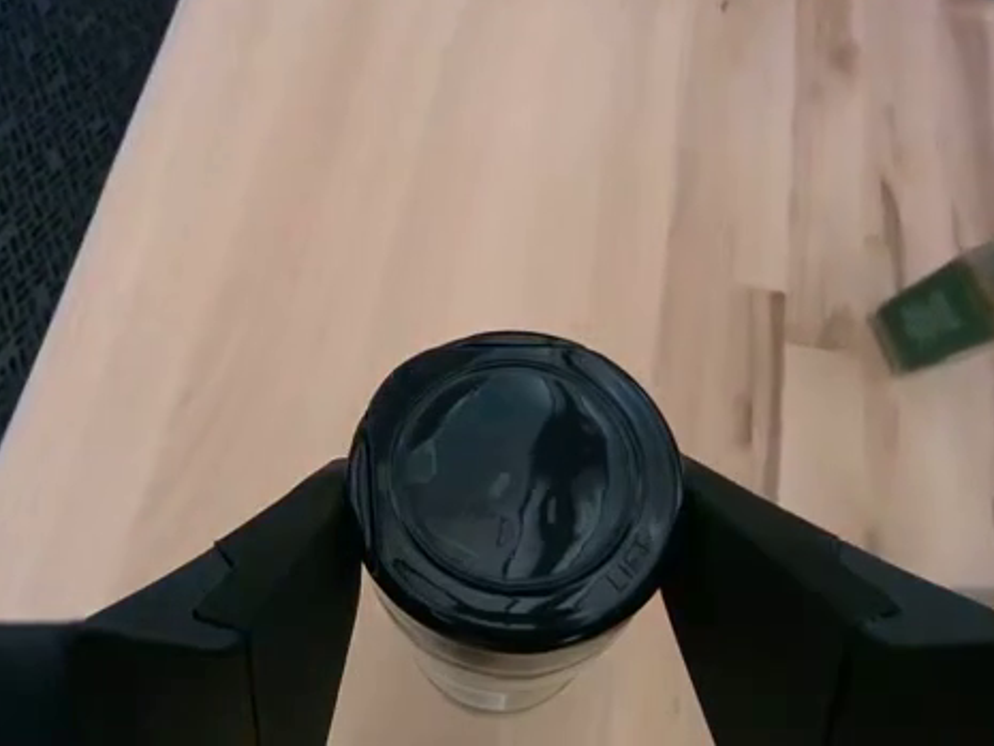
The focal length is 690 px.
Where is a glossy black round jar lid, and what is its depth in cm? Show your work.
Location: (518, 460)
Opposite edges: (349, 492), (680, 492)
Size in the image = 680 − 349 = 331 px
Actual size ≈ 4.3 cm
Distance from the camera = focal length × actual size / size in the image = 690 × 4.3 / 331 = 9.0 cm
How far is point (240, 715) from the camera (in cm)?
5.6
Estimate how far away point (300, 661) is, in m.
0.070
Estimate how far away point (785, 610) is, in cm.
6.8
